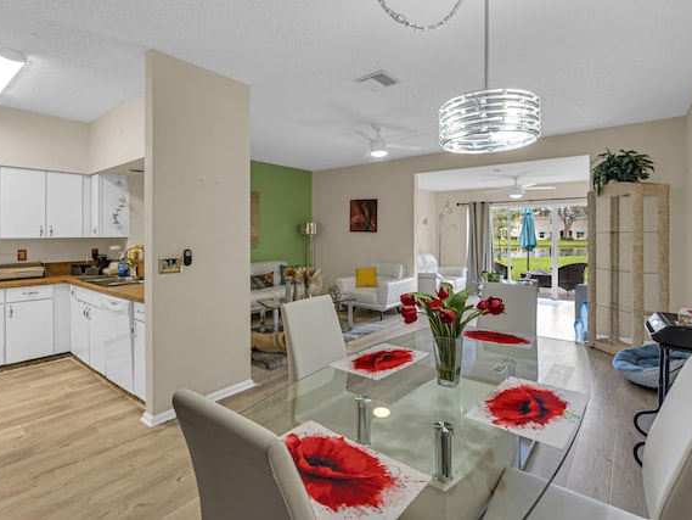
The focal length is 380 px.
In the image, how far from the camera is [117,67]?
2.94 meters

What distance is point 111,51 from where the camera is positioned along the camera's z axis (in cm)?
270

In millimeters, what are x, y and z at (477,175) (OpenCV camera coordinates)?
(2417, -1542, 6996)

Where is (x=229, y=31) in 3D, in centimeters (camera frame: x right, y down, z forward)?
(-74, -145, 244)

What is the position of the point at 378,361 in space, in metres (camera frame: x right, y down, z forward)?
(0.17, 0.53, 2.01)

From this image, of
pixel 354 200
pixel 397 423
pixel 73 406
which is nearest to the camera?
pixel 397 423

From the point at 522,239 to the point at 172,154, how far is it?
25.4 feet

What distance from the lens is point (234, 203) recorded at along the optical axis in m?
3.20

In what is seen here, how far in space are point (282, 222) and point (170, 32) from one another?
4.47 m

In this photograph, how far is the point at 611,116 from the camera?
4021 mm

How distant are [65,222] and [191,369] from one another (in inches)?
101

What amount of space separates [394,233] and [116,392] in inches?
180

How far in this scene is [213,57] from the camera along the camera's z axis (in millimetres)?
2790

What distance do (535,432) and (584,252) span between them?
7741mm

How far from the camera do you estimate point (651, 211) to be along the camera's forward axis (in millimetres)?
4277

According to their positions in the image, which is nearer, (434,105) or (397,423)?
(397,423)

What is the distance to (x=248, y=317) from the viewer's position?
3.36 metres

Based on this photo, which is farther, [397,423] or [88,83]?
[88,83]

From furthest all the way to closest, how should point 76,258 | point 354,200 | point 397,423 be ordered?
point 354,200 > point 76,258 > point 397,423

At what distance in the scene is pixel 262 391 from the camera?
3.24 m

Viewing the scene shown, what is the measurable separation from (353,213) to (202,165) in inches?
163

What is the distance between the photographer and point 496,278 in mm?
5375

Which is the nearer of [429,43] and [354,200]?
[429,43]
